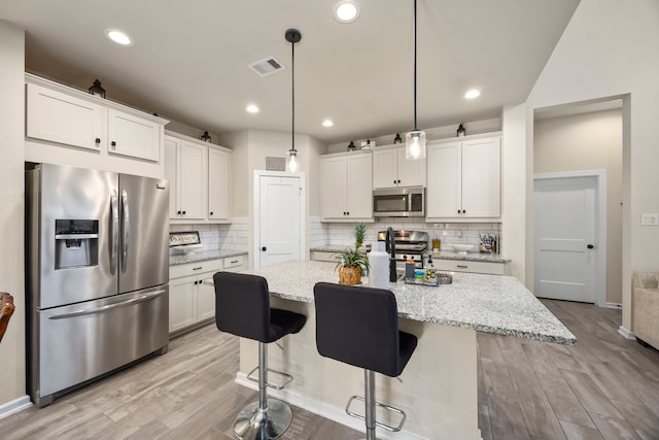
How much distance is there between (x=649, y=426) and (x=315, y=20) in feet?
11.1

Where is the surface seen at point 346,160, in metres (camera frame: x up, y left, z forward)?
(0.96, -0.27, 4.34)

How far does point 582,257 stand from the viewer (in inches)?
166

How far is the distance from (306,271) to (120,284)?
1600mm

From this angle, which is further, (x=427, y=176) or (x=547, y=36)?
(x=427, y=176)

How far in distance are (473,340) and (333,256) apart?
260cm

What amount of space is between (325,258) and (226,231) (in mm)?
1611

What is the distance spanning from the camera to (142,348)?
2.46 metres

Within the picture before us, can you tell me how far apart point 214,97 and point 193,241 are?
6.34 ft

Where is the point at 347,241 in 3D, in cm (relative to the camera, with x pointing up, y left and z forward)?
(-37, -31, 462)

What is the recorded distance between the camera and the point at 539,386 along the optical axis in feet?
7.02

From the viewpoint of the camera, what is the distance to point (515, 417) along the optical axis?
1.80m

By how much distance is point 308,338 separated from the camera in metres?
1.93

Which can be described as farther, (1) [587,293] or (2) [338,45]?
(1) [587,293]

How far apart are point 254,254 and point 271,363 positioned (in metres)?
2.04

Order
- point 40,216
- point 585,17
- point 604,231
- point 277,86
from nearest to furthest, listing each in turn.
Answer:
1. point 40,216
2. point 277,86
3. point 585,17
4. point 604,231

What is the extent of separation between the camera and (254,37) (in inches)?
78.9

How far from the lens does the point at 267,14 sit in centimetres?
178

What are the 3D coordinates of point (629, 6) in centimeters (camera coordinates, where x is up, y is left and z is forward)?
(236, -333, 301)

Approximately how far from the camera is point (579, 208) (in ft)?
13.8

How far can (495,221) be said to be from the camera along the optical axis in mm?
3385

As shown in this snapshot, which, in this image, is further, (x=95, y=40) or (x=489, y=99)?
(x=489, y=99)

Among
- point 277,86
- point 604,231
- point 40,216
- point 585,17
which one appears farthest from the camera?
point 604,231
